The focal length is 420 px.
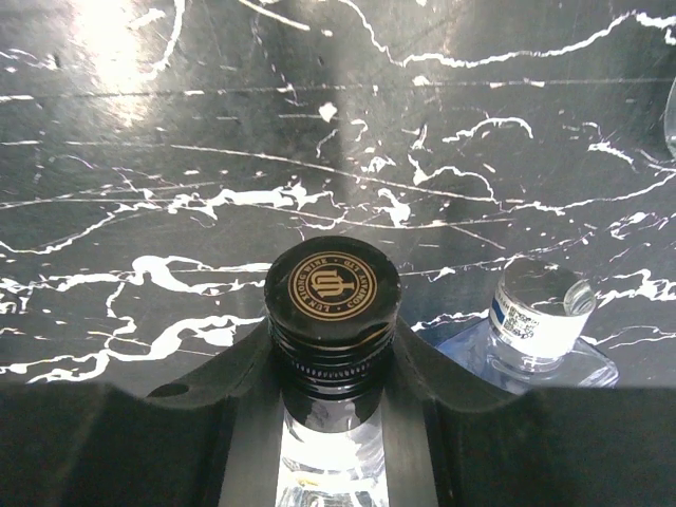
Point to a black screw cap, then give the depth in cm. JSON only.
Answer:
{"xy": [333, 295], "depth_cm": 8.5}

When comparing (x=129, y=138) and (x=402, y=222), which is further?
(x=402, y=222)

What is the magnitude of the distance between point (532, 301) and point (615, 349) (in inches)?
7.35

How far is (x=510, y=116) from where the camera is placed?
16.7 centimetres

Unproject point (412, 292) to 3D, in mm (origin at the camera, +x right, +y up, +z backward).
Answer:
(39, -18, -217)

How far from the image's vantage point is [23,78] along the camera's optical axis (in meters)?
0.131

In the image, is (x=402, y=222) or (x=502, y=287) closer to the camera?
(x=502, y=287)

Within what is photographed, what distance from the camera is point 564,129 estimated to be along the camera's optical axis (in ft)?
0.575

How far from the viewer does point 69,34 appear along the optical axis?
126 millimetres

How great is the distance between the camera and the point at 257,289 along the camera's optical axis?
0.651 feet

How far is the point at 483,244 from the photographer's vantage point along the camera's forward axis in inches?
8.10

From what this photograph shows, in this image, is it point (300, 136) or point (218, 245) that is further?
point (218, 245)

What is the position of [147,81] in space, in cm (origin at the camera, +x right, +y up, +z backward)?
(-6.4, 5.9, -13.8)

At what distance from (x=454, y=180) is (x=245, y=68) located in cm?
9.7

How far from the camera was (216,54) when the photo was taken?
13.6 cm

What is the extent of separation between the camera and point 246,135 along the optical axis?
154 millimetres

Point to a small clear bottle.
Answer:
[533, 318]

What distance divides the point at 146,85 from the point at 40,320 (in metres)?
0.123

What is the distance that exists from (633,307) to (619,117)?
139 mm
